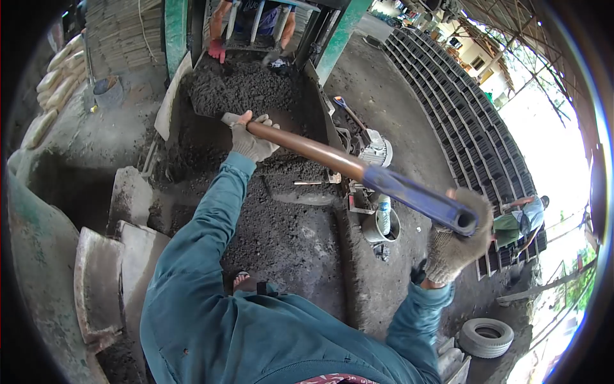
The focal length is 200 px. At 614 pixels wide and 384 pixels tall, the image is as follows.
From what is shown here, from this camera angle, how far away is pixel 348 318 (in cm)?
129.3

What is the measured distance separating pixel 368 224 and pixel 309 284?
0.617m

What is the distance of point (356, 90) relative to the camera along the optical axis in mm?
2292

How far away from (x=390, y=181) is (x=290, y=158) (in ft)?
1.556

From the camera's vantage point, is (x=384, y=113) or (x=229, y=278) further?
(x=384, y=113)

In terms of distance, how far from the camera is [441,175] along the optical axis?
7.119 feet

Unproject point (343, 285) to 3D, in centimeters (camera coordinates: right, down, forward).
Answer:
(29.6, 70.2, 138.1)

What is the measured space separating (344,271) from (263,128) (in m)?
1.286

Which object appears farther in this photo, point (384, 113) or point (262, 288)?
point (384, 113)

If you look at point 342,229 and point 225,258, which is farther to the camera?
point 342,229

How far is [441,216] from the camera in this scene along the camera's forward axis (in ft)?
0.614

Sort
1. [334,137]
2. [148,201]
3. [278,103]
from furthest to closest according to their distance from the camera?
[148,201] → [278,103] → [334,137]

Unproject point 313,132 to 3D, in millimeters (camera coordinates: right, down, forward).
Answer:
(36, -247, 762)

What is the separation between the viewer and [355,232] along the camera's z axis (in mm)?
1395

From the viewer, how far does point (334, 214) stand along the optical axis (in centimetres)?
159.9

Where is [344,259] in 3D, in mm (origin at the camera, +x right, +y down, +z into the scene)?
(300, 498, 1416)

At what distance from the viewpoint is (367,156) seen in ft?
4.127

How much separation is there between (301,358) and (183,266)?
0.195 meters

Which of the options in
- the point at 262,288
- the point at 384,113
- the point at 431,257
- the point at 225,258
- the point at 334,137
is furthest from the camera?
the point at 384,113

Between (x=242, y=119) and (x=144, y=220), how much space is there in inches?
37.85

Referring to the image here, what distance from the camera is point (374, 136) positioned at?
3.948 ft

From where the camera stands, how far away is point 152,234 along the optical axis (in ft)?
2.733

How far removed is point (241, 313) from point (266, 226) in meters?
1.253
